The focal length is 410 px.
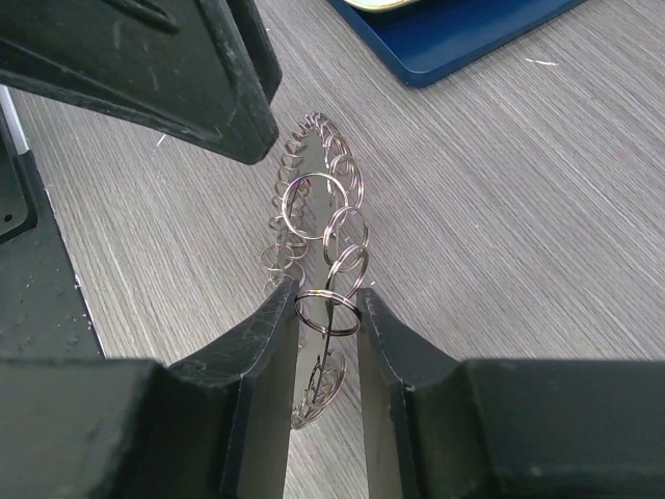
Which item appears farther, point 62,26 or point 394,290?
point 394,290

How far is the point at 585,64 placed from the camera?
11.71 inches

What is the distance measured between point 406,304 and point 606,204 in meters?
0.145

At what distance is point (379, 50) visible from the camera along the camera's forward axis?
309mm

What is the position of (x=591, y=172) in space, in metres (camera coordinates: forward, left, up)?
(0.268, -0.172, 0.051)

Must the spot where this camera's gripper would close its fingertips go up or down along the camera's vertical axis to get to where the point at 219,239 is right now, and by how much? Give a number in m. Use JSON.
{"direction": "up", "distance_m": 0.024}

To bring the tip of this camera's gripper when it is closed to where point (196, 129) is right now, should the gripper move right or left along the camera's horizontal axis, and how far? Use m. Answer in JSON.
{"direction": "left", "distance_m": 0.031}

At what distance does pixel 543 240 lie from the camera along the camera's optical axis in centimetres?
25.6

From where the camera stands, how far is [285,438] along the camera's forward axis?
0.108m

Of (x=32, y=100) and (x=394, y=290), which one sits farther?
(x=32, y=100)

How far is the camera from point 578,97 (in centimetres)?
28.9

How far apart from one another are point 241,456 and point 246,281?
0.208 meters

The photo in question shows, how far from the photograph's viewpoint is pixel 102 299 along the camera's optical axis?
0.890ft

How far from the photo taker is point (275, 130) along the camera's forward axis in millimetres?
106

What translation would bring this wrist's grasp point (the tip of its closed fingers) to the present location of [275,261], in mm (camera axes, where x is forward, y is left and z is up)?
(117, 35, 10)

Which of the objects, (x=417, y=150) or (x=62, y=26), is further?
(x=417, y=150)

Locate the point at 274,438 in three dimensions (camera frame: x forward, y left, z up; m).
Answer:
(0.088, 0.013, -0.041)

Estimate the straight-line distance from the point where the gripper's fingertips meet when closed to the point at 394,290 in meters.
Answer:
0.113

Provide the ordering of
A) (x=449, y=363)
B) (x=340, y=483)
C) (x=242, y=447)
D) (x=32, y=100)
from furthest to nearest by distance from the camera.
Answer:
(x=32, y=100) → (x=340, y=483) → (x=449, y=363) → (x=242, y=447)

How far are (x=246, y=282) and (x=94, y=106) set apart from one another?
18.4 cm

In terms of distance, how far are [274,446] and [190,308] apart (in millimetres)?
192

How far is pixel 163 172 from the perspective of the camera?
0.302 metres

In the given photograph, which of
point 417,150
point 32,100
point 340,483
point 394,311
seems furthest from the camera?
point 32,100

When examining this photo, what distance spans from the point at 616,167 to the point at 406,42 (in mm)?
177

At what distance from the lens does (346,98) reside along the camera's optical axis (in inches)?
12.12

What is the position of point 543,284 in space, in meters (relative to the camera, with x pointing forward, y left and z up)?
(0.247, -0.128, -0.021)
